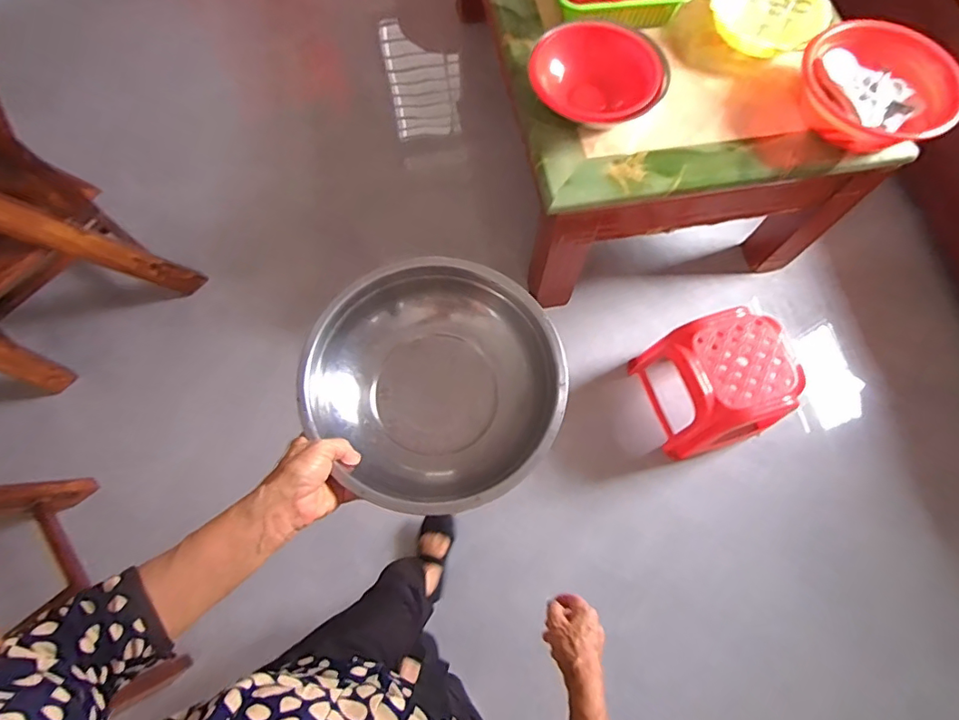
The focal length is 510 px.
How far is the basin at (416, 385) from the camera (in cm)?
54.5
